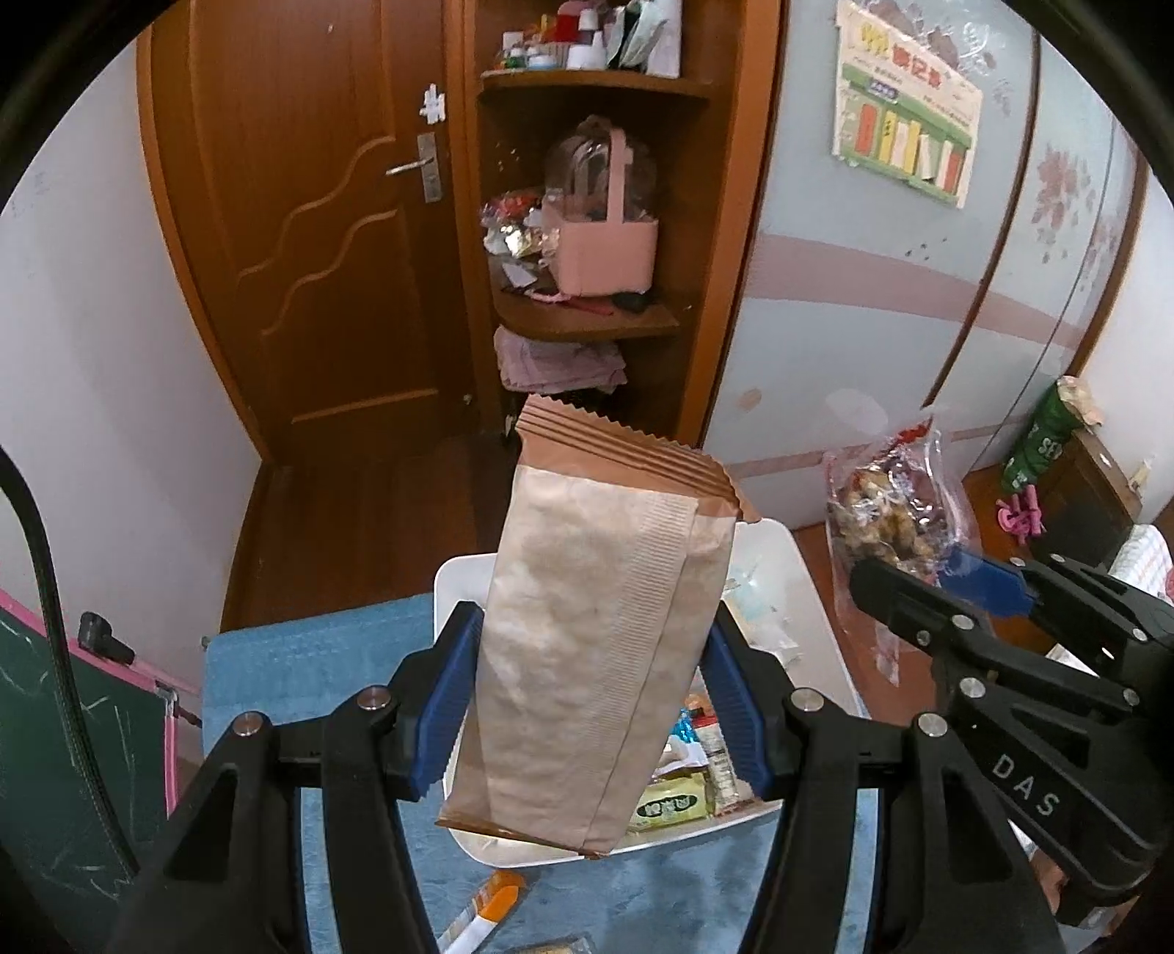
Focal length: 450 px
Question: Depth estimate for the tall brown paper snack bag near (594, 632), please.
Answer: Looks like 9.7 centimeters.

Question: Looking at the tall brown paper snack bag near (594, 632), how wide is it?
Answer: Looks like 5.1 centimeters.

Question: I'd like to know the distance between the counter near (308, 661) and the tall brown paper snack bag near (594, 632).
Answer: Best guess: 40.4 centimeters.

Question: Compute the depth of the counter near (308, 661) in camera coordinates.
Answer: The camera is 36.4 centimeters from the counter near (308, 661).

